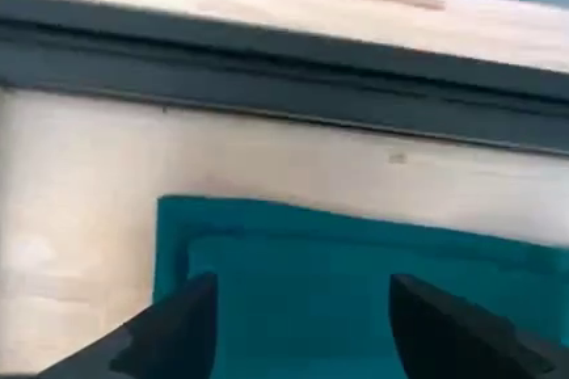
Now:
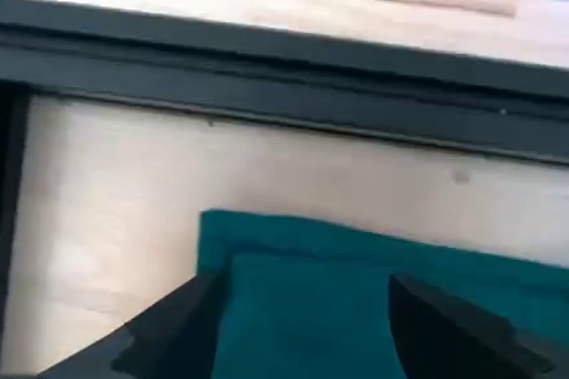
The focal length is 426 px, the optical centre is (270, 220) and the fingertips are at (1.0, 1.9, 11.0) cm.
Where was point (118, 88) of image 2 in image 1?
[65, 77]
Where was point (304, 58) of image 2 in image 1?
[252, 48]
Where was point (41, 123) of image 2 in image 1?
out of view
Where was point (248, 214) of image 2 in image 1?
[205, 198]
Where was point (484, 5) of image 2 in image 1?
out of view
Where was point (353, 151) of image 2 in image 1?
[299, 136]
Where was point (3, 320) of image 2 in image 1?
out of view
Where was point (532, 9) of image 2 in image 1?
[457, 3]
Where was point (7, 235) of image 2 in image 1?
out of view
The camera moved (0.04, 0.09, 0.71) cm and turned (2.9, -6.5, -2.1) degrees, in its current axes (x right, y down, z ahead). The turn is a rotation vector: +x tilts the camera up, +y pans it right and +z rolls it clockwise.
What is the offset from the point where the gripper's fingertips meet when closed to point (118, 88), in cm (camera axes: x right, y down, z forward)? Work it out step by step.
Match in image 1: (65, 77)
Lens distortion: small, but the parallax is too slight for a reliable depth
Depth by eye ≈ 10.8 cm
Right of the camera = (x - centre x) × depth / focal length = (118 - 270) × 10.8 / 426 = -3.9 cm
Down from the camera = (y - centre y) × depth / focal length = (88 - 220) × 10.8 / 426 = -3.3 cm
Offset = (right, down, depth) - fingertips = (-3.9, -3.3, 10.8) - (1.0, 1.9, 11.0) = (-4.9, -5.2, -0.2) cm
Between the fingers? no
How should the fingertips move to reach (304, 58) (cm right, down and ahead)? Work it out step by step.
Match in image 1: (252, 48)
Lens distortion: small, but the parallax is too slight for a reliable depth
Depth by eye ≈ 10.3 cm
Right of the camera = (x - centre x) × depth / focal length = (304 - 270) × 10.3 / 426 = 0.8 cm
Down from the camera = (y - centre y) × depth / focal length = (58 - 220) × 10.3 / 426 = -3.9 cm
Offset = (right, down, depth) - fingertips = (0.8, -3.9, 10.3) - (1.0, 1.9, 11.0) = (-0.2, -5.8, -0.7) cm
Between the fingers? no
